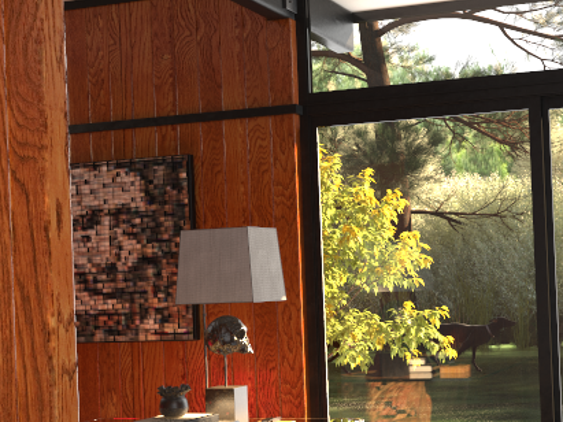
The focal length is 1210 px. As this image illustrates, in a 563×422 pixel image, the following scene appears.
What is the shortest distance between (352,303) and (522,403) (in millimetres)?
889

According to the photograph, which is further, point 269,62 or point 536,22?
point 269,62

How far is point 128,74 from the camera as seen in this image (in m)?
5.91

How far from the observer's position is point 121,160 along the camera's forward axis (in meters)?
5.83

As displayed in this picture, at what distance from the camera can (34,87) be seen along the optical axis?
5.66 ft

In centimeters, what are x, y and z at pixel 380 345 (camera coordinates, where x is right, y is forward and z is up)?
(45, 545, -61)

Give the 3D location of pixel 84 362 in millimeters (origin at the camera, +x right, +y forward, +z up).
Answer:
(-961, 5943, -740)

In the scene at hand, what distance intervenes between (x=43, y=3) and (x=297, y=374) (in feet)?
12.8

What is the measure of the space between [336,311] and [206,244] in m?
1.25

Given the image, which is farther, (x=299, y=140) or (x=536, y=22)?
(x=299, y=140)

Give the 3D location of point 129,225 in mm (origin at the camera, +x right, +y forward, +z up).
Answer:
(-719, 5795, -70)

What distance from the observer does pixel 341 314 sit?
18.1ft

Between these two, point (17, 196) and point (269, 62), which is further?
point (269, 62)

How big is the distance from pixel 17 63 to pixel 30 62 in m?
0.03

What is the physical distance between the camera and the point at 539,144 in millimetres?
5215

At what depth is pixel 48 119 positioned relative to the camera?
1.75 metres

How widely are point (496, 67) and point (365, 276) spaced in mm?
1093

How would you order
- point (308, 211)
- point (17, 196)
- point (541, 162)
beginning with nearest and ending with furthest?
point (17, 196), point (541, 162), point (308, 211)

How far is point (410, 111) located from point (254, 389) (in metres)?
1.46

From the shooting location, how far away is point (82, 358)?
594 cm

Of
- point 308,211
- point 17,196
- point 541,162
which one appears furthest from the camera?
point 308,211

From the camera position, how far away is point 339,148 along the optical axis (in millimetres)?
5569

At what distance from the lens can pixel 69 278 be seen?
1.77 meters
